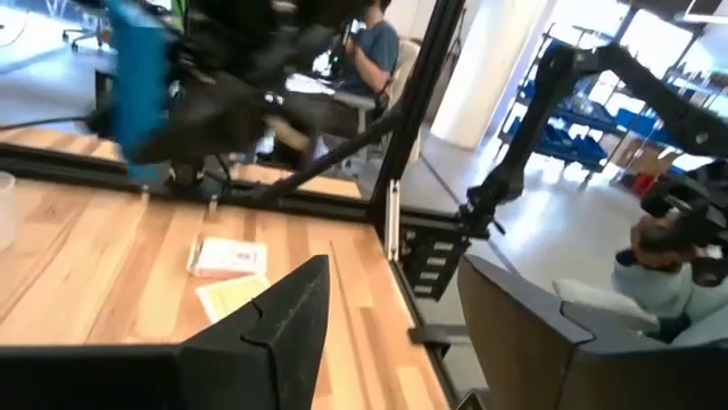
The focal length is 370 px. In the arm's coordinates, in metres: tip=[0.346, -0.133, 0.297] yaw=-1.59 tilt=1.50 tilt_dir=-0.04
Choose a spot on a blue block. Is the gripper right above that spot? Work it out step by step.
Blue block: pixel (142, 80)
Going straight down, the gripper lands: below the picture
Gap right in the picture ~ -0.136 m
Gap up in the picture ~ 0.109 m
Picture right, in the arm's axes = (cos(yaw), sin(yaw)) = (cos(-1.59), sin(-1.59)) = (-0.019, -1.000)
Picture up, in the arm's axes = (-sin(yaw), cos(yaw)) = (1.000, -0.019)
Move = gap right * picture right + gap up * picture up = -0.136 * (-0.019, -1.000) + 0.109 * (1.000, -0.019) = (0.112, 0.134) m
New position = tip + move = (0.346, -0.133) + (0.112, 0.134) = (0.458, 0.001) m
Length of the move = sqrt(0.112**2 + 0.134**2) = 0.175 m
Lined up (within 0.02 m)? 0.175 >= 0.02, so no
